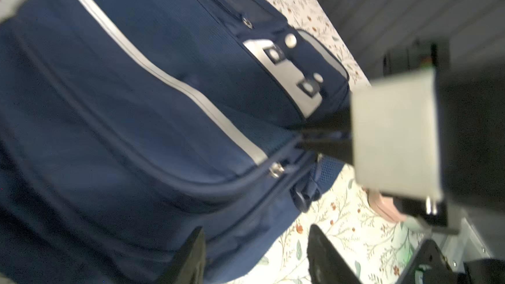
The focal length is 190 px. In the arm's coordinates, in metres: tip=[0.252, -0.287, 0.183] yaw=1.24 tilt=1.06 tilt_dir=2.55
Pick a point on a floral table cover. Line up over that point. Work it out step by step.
Floral table cover: pixel (374, 244)
Spot straight below the gripper: (224, 240)
Offset right in the picture ≈ 0.308 m
Offset up in the picture ≈ -0.002 m
Picture right, in the arm's axes = (cos(yaw), sin(yaw)) = (cos(1.24), sin(1.24)) = (0.325, 0.946)
Picture up, in the arm's axes = (-sin(yaw), cos(yaw)) = (-0.946, 0.325)
Move = offset right × picture right + offset up × picture up = 0.308 × (0.325, 0.946) + (-0.002) × (-0.946, 0.325) = (0.102, 0.291) m
Target = tip + move = (0.252, -0.287) + (0.102, 0.291) = (0.354, 0.004) m
Length of the move = √(0.102² + 0.291²) = 0.308 m
Lined up already (within 0.02 m)? 0.308 ≥ 0.02, so no
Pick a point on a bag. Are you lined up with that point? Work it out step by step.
Bag: pixel (151, 83)
Spot straight below the gripper: (224, 240)
Offset right in the picture ≈ -0.065 m
Offset up in the picture ≈ 0.088 m
Picture right, in the arm's axes = (cos(yaw), sin(yaw)) = (cos(1.24), sin(1.24)) = (0.325, 0.946)
Picture up, in the arm's axes = (-sin(yaw), cos(yaw)) = (-0.946, 0.325)
Move = offset right × picture right + offset up × picture up = -0.065 × (0.325, 0.946) + 0.088 × (-0.946, 0.325) = (-0.104, -0.033) m
Target = tip + move = (0.252, -0.287) + (-0.104, -0.033) = (0.148, -0.320) m
Length of the move = √((-0.104)² + (-0.033)²) = 0.109 m
Lined up (within 0.02 m)? 0.109 ≥ 0.02, so no
